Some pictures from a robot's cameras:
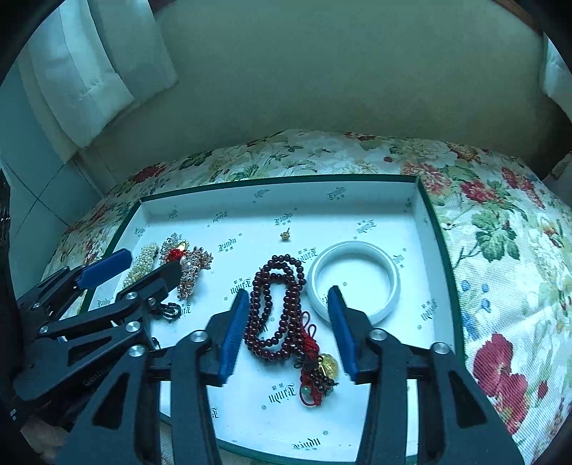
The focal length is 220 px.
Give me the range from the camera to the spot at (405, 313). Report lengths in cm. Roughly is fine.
13 cm.

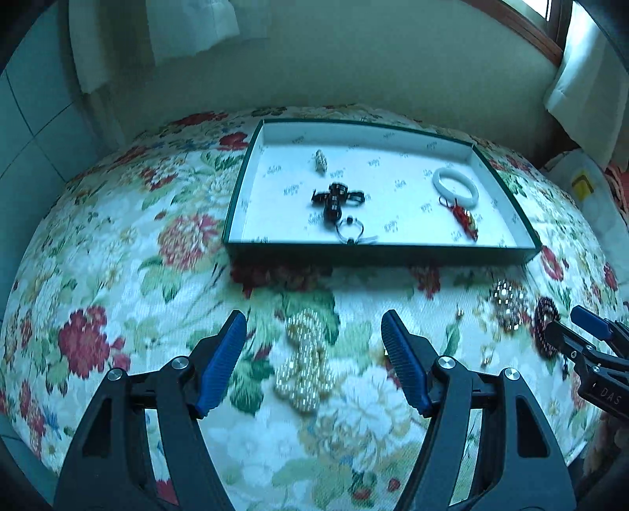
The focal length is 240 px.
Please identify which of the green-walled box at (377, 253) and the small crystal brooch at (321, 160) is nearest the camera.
The green-walled box.

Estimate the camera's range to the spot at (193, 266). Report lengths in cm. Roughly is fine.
19 cm.

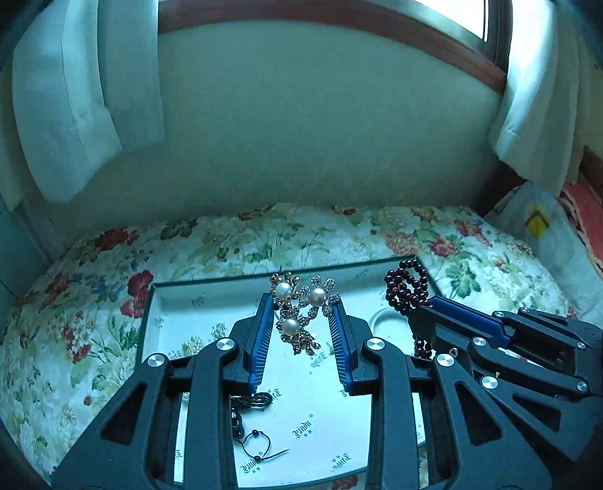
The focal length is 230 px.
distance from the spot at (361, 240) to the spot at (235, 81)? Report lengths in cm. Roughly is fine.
34 cm.

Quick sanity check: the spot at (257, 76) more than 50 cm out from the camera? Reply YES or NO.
NO.

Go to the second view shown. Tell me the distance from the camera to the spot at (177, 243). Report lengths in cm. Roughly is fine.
21 cm.

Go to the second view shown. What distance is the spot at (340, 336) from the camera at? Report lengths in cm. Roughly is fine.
17 cm.

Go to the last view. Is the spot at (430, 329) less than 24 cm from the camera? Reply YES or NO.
YES.

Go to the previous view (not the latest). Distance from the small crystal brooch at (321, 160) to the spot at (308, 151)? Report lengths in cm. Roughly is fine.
4 cm.

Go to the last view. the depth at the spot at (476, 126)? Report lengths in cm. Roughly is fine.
43 cm.

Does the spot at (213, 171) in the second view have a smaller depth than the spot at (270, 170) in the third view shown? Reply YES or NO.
YES.

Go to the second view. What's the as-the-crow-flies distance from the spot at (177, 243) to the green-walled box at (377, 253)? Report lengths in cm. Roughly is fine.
18 cm.

